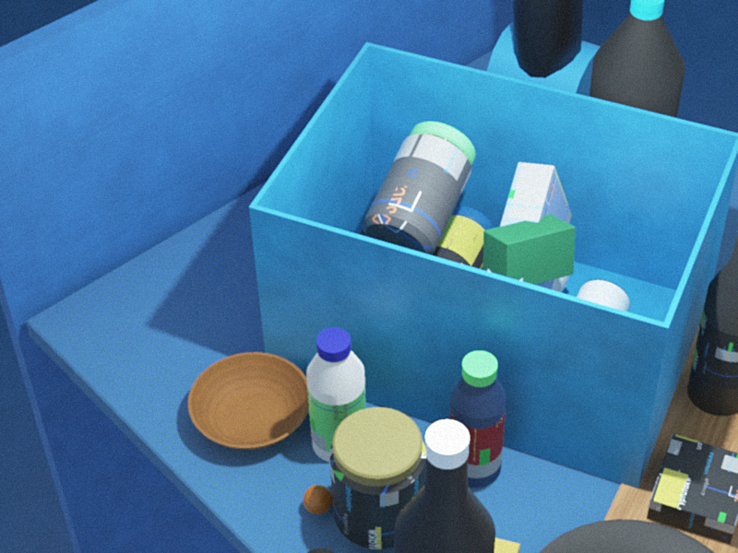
<question>Does the block at [530, 250] fall at a range of less than 2 m from the camera?</question>
<answer>yes</answer>
<question>Now find how far the block at [530, 250] is from the box at [697, 489]. (in metres)</question>
<answer>0.26</answer>
<question>What depth would a depth sensor at the camera report for the ball at [317, 500], in metres?</question>
<answer>1.31</answer>
<question>Distance of the bottle at [333, 387] from the lens, in metres?</question>
<answer>1.29</answer>
